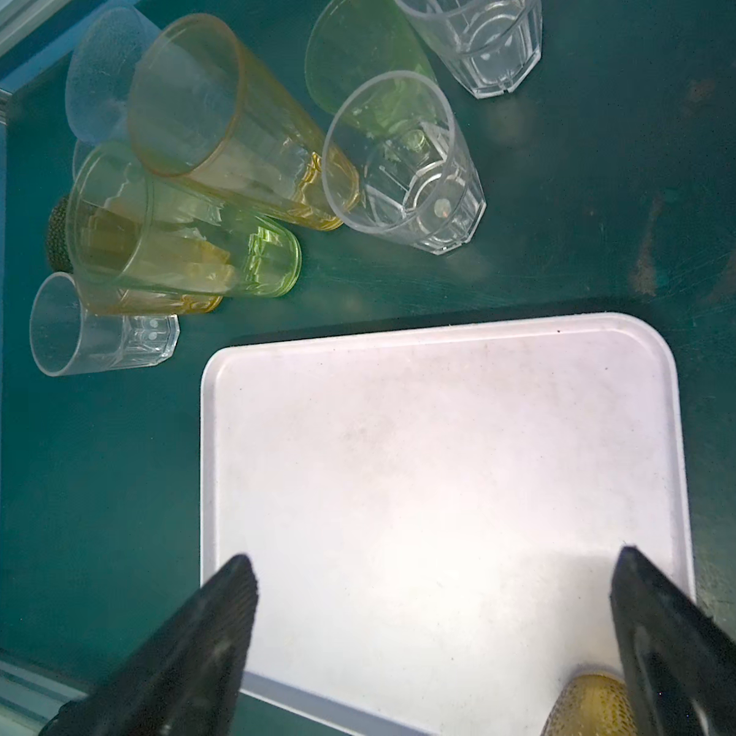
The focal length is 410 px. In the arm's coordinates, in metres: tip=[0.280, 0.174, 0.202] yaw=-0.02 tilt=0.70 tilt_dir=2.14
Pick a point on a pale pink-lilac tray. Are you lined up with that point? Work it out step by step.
Pale pink-lilac tray: pixel (438, 459)
Going straight down, the gripper lands at: (544, 449)
Gap right in the picture: about -0.073 m
Gap up in the picture: about -0.010 m
Picture right, in the arm's axes = (cos(yaw), sin(yaw)) = (cos(-0.02), sin(-0.02)) = (1.000, -0.020)
Picture up, in the arm's axes = (-sin(yaw), cos(yaw)) = (0.020, 1.000)
Move = gap right * picture right + gap up * picture up = -0.073 * (1.000, -0.020) + (-0.010) * (0.020, 1.000) = (-0.073, -0.009) m
Goal = tip + move = (0.280, 0.174) + (-0.073, -0.009) = (0.207, 0.165) m
Distance to move = sqrt((-0.073)^2 + (-0.009)^2) = 0.074 m
Lined up (within 0.02 m)? 0.074 >= 0.02, so no
